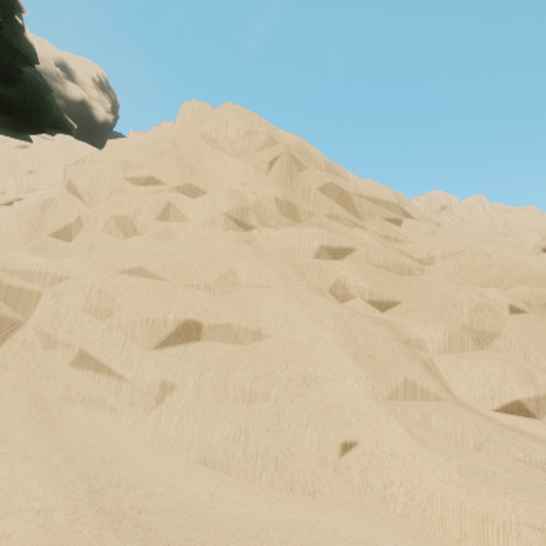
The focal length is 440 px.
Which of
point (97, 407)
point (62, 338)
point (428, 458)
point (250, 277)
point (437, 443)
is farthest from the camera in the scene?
point (250, 277)

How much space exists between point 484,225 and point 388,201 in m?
50.5

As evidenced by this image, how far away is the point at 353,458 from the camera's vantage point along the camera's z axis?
2.05 meters

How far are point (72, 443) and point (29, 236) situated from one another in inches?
116

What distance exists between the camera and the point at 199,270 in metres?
3.10

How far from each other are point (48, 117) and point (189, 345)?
52.1 feet

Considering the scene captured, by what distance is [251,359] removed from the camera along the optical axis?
2543 millimetres

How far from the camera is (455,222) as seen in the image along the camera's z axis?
5303 centimetres

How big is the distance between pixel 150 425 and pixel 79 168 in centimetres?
327

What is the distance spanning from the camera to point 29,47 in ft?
45.0

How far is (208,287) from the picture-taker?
2981mm

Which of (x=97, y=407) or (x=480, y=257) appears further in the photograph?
(x=480, y=257)

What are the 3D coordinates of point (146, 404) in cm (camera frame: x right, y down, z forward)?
(-73, 77, 260)

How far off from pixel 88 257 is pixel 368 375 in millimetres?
2179

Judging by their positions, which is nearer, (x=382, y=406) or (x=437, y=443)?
(x=437, y=443)

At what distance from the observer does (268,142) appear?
15.6 ft

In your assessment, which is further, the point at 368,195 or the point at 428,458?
the point at 368,195

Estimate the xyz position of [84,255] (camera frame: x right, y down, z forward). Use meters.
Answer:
(-1.36, -0.12, 3.34)

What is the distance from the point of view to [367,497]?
6.34ft

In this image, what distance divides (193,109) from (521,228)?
51.4m

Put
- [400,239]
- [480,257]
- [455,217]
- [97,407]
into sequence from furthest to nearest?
[455,217], [400,239], [480,257], [97,407]

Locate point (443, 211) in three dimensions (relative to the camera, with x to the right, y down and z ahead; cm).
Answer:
(2142, -760, 5427)

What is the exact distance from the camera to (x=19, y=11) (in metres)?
12.9
